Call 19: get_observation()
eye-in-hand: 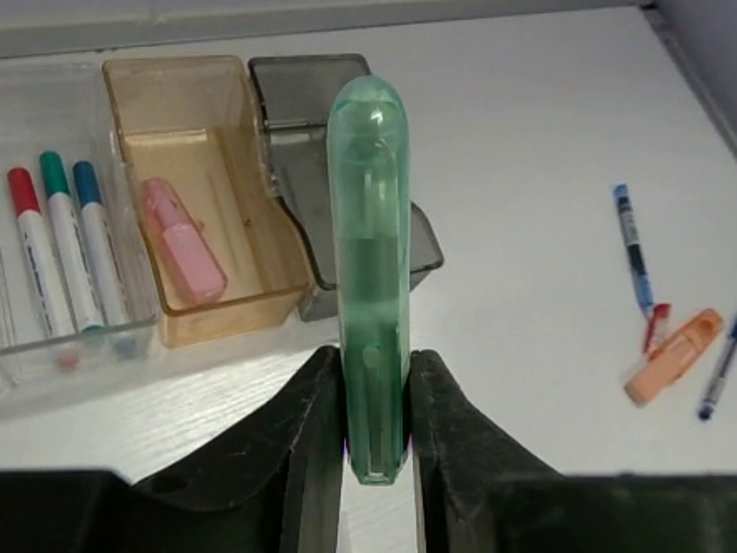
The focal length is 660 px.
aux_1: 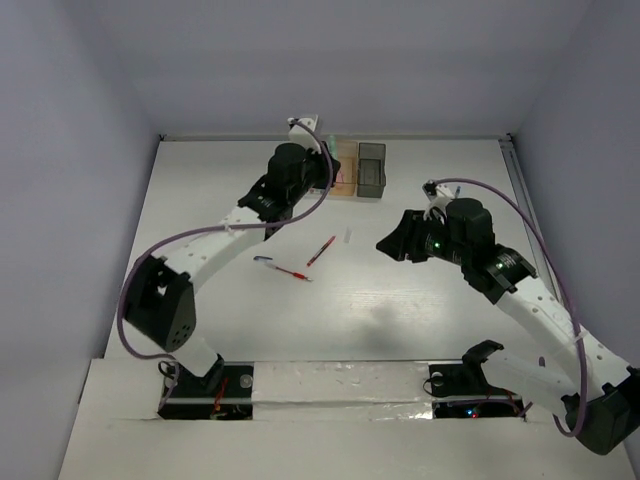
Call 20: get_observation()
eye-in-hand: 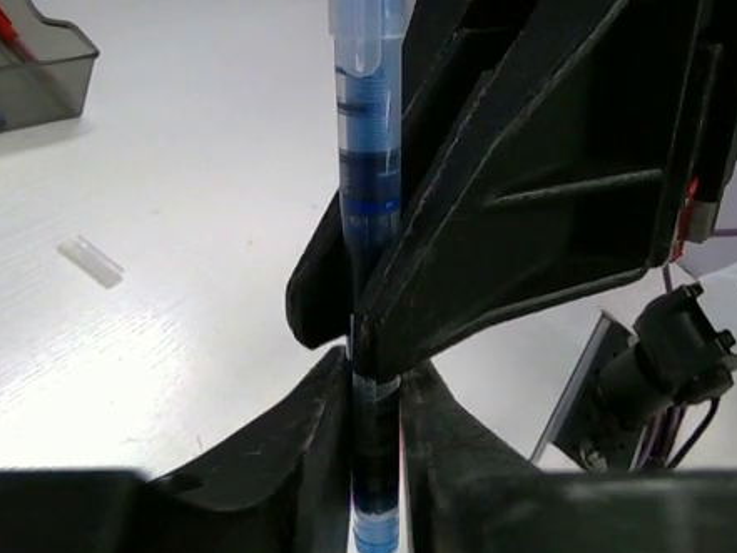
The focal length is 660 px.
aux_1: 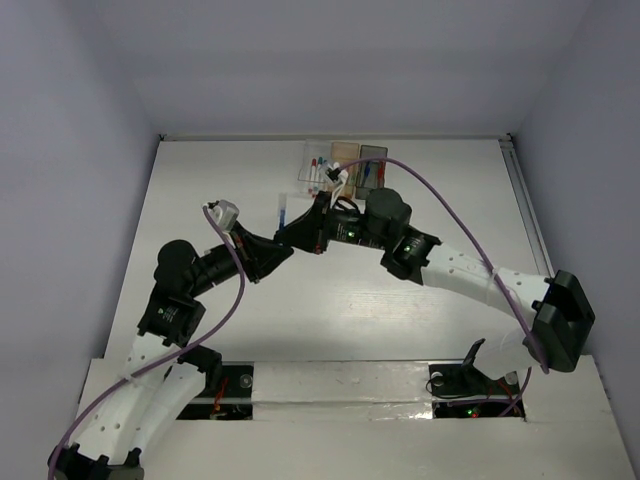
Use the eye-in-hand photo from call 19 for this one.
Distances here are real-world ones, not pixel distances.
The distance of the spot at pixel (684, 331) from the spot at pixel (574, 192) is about 6 inches.
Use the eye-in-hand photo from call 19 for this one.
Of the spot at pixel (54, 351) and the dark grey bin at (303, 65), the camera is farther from the dark grey bin at (303, 65).
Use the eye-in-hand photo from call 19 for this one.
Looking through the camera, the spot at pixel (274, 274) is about 16 inches away.
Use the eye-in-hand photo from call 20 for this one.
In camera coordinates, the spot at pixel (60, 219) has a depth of 18 inches.
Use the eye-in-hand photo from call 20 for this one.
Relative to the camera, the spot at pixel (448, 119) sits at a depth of 5 inches.
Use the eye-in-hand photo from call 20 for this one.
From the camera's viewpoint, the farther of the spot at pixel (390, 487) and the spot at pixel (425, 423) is the spot at pixel (390, 487).
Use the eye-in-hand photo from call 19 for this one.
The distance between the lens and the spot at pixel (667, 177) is 23 inches.
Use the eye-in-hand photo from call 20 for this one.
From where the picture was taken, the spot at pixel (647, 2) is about 5 inches away.
